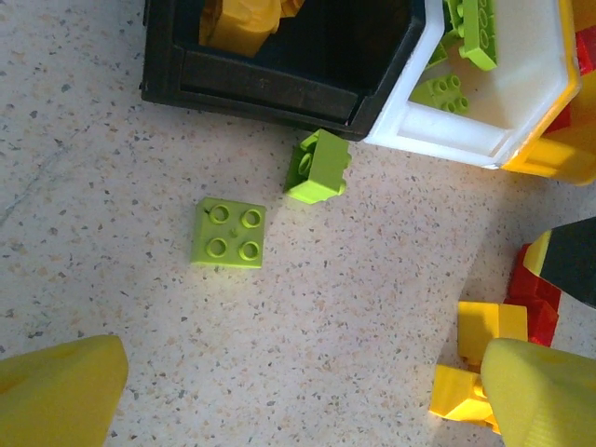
### After a 90-degree counterclockwise rotation of the image, is the tilted brick @ x=318, y=167 positioned below or above the green brick @ x=228, y=234?
Above

### In a horizontally flipped copy of this photo, which side of the tilted brick @ x=318, y=167 would the green brick @ x=228, y=234 be on: left or right?
Right

